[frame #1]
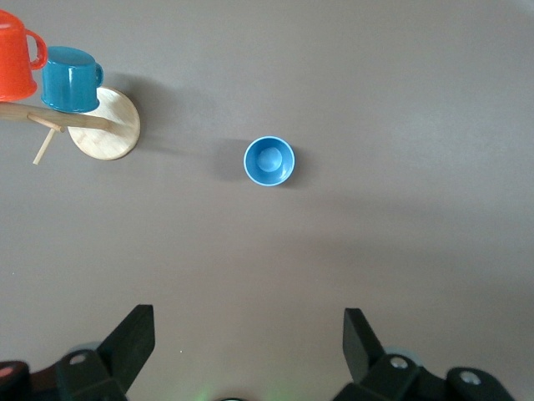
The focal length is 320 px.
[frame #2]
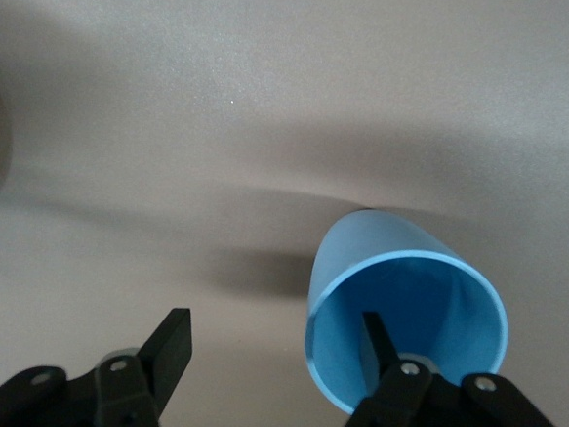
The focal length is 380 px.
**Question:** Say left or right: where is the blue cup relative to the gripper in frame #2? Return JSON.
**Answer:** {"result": "right"}

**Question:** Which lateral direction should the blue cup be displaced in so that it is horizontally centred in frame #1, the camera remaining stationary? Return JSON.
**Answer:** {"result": "right"}

